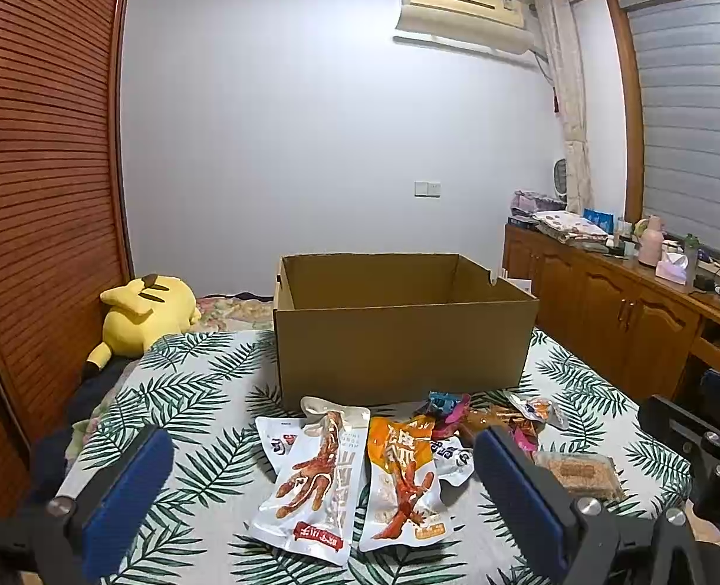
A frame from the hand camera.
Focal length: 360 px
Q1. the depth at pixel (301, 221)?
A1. About 2.13 metres

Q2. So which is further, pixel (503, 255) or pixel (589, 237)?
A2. Pixel (503, 255)

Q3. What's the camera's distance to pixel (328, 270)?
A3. About 0.58 metres

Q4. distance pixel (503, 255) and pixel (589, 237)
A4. About 0.82 metres

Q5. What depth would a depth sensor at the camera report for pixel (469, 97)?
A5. About 2.05 metres

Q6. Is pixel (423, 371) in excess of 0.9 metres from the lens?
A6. No

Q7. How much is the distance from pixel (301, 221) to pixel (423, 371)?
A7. About 1.86 metres

